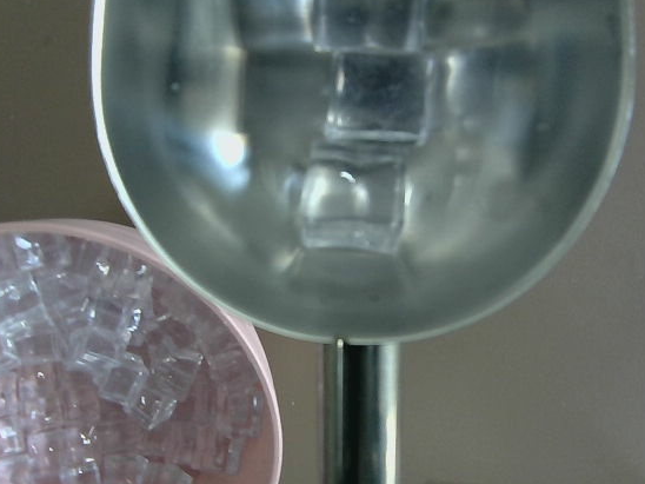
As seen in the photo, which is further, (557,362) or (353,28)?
(557,362)

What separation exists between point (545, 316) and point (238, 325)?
19.1cm

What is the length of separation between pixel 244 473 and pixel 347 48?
237 mm

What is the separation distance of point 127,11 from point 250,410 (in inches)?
9.20

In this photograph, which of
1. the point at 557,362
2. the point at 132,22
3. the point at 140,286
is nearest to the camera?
the point at 132,22

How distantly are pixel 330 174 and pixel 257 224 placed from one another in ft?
0.054

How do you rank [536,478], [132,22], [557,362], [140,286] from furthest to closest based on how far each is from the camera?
[536,478], [557,362], [140,286], [132,22]

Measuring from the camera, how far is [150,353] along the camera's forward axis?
27.9 centimetres

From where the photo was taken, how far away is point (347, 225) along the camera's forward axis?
10.0 cm

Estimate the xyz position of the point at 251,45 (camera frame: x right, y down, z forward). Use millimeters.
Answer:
(-14, -39, 108)

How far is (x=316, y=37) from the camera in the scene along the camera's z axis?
0.107m

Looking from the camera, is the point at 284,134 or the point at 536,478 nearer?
the point at 284,134

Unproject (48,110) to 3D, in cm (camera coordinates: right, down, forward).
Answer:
(-15.0, -7.2, 29.4)

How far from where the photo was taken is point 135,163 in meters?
0.094

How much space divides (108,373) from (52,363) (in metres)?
0.050

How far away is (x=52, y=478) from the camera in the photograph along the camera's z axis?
0.304 metres

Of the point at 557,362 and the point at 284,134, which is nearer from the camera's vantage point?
the point at 284,134

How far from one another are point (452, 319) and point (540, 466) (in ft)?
1.034

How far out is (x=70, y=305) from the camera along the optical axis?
256 millimetres

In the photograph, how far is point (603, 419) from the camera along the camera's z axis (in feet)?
1.125

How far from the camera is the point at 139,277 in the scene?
9.85 inches

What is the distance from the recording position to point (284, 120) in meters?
0.106

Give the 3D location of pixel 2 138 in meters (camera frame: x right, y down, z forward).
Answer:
(-0.178, -0.058, 0.299)
